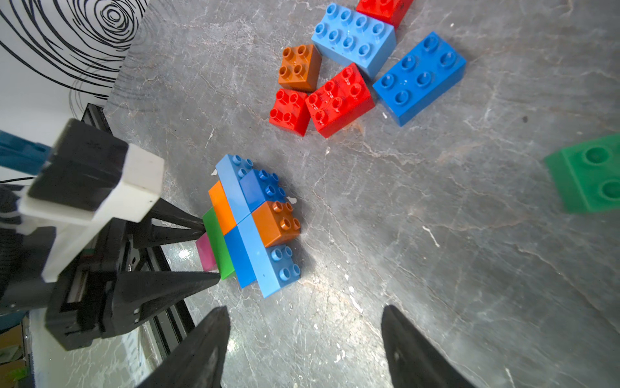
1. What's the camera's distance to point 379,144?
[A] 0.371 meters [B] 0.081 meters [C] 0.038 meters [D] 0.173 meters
D
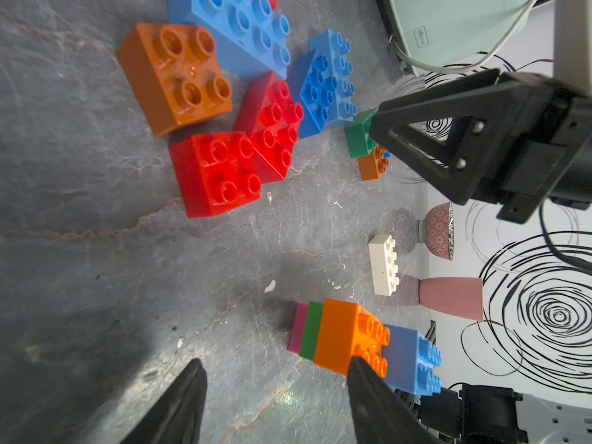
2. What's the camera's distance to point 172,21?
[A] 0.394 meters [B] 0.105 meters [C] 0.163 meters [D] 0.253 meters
B
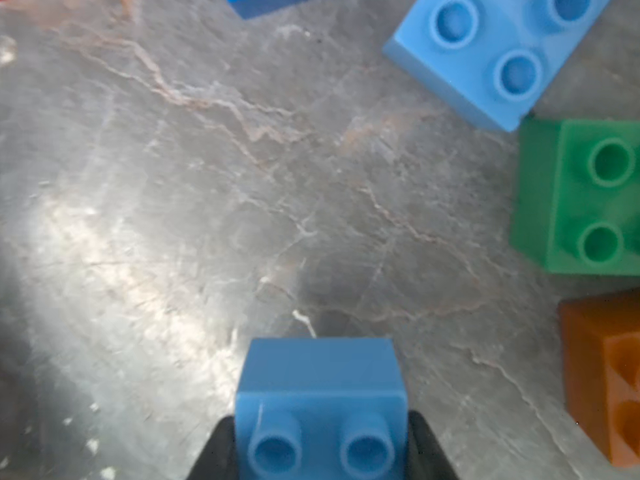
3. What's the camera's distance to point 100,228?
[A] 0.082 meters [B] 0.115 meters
B
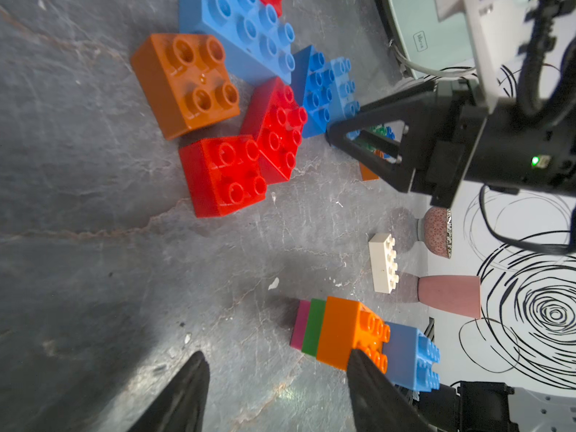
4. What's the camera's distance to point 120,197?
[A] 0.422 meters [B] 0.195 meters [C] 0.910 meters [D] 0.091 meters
D
